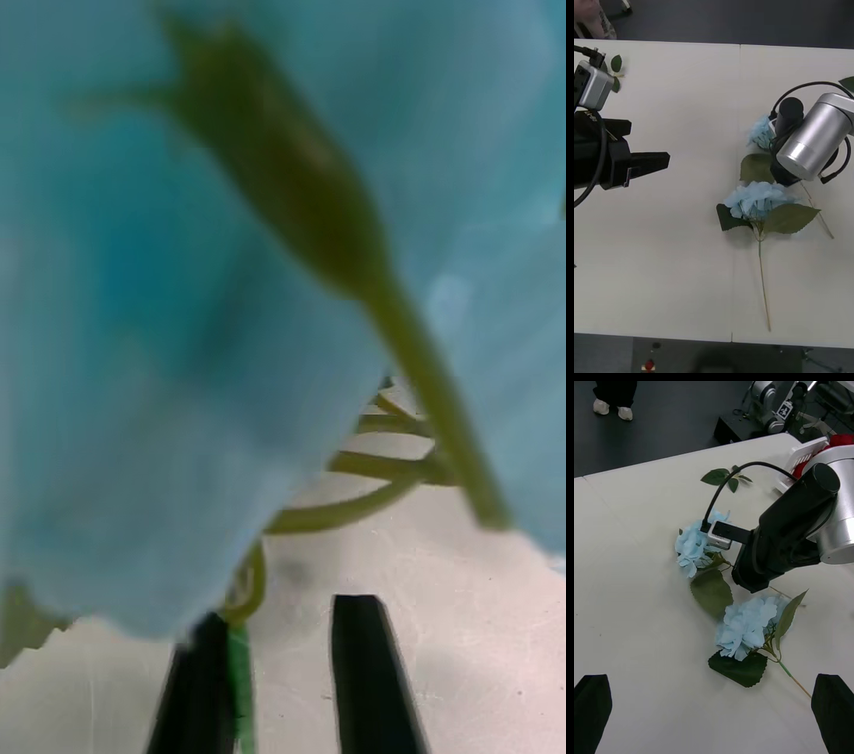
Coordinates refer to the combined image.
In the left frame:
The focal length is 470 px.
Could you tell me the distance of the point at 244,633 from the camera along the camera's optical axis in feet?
0.35

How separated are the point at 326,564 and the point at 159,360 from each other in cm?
6.2

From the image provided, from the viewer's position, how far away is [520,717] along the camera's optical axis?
13.3cm

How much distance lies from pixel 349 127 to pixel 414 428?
60mm

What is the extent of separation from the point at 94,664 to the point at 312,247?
101 mm

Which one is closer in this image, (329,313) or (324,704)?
(329,313)

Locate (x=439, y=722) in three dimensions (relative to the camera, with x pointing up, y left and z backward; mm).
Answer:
(-95, -43, -127)

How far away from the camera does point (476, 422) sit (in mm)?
102

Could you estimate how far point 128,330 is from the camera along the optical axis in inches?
3.10

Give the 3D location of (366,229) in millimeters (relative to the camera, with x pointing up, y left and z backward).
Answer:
(26, -15, -83)

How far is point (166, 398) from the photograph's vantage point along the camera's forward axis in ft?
0.27

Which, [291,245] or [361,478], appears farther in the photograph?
[361,478]

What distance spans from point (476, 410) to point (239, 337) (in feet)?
0.18

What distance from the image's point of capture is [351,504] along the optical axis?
103mm

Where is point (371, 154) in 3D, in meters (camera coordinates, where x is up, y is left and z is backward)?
(0.038, -0.015, -0.080)

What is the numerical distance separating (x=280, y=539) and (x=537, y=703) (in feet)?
0.32

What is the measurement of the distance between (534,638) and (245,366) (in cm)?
11.3

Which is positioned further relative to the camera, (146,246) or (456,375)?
(456,375)

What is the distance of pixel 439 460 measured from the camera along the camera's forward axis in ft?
0.34

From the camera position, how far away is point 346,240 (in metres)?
0.08

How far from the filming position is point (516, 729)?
0.13 metres
